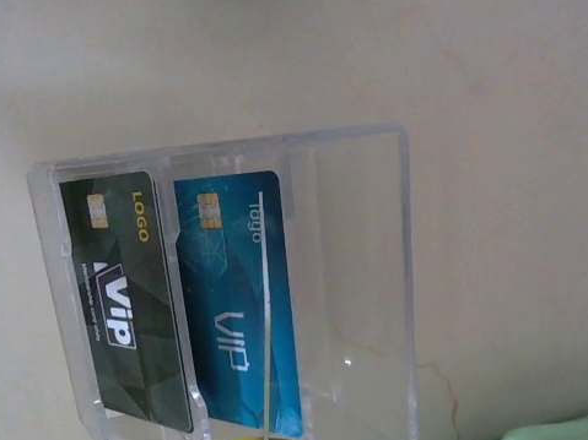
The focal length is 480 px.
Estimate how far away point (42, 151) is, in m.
0.173
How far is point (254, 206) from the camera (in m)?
0.144
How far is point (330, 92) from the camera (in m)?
0.186
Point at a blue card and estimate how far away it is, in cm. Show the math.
Location: (220, 254)
Edges: (224, 176), (248, 425)
Span in pixels = sqrt((248 - 224)^2 + (425 - 176)^2) = 250 px
Real span: about 8.2 cm
Distance = focal length * real span / span in pixels = 480 * 8.2 / 250 = 15.7 cm
